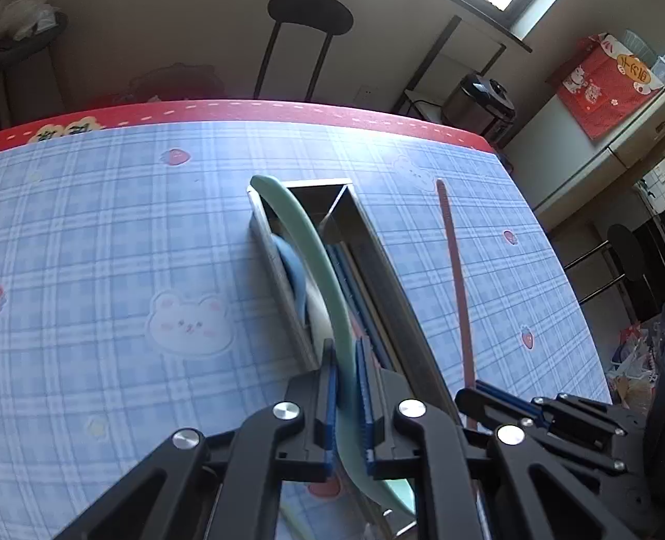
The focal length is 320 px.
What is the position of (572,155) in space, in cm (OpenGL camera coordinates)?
(126.7, 61.6, -126.4)

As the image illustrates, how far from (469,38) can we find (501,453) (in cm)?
154.9

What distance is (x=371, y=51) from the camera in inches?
41.01

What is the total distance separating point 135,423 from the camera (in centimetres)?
17.1

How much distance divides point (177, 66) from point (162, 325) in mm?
1018

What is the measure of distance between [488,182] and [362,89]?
3.232 feet

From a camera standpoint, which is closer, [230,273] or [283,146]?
[230,273]

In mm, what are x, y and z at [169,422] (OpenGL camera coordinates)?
(-113, -105, -182)

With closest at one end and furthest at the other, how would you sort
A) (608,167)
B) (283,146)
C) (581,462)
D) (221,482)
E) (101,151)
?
1. (221,482)
2. (581,462)
3. (101,151)
4. (283,146)
5. (608,167)

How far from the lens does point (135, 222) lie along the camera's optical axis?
0.24 metres

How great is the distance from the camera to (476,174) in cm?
47.7

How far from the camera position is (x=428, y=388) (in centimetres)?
23.7

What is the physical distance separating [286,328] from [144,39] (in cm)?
102.9

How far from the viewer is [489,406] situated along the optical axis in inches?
6.21

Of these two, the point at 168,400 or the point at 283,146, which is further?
the point at 283,146

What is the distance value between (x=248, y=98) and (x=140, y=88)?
41.8 cm

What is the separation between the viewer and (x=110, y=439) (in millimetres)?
157

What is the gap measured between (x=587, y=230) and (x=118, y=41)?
3424 millimetres

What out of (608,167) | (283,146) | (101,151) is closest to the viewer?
(101,151)

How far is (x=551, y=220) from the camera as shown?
1.67 m

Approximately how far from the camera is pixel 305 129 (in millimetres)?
370

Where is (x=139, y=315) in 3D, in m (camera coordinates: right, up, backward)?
(-0.145, -0.034, -0.207)
